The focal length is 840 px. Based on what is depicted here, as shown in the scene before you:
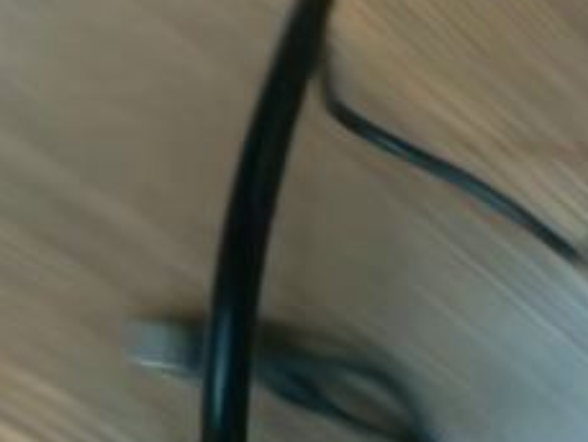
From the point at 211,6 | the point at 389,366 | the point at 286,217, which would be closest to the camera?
the point at 211,6

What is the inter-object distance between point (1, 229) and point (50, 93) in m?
0.04

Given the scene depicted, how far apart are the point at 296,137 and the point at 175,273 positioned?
0.05 meters

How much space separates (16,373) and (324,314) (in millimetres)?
87

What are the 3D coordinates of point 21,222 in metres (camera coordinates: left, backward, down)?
(0.069, -0.208, 0.000)

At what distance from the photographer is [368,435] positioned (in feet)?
0.85

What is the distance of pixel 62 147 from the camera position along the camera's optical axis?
0.672 ft

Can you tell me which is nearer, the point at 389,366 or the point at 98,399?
the point at 98,399

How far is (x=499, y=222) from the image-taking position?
0.25 m

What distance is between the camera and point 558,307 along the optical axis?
265mm

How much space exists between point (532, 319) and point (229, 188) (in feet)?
0.35

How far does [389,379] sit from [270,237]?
0.06 metres

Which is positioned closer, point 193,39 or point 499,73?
point 193,39

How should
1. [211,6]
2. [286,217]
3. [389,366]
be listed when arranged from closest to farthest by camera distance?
[211,6]
[286,217]
[389,366]

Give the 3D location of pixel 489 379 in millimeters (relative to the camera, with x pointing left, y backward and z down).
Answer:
(-61, -266, 49)

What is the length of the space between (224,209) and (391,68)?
58 mm

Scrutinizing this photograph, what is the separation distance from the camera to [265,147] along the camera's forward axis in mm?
218

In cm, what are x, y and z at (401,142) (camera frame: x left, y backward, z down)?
(-2.9, -23.1, -2.2)

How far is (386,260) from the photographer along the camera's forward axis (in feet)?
0.79

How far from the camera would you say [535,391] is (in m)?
0.27

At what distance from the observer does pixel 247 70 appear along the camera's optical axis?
21.2 cm

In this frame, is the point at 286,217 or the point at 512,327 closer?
the point at 286,217

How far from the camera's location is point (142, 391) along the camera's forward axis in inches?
9.20
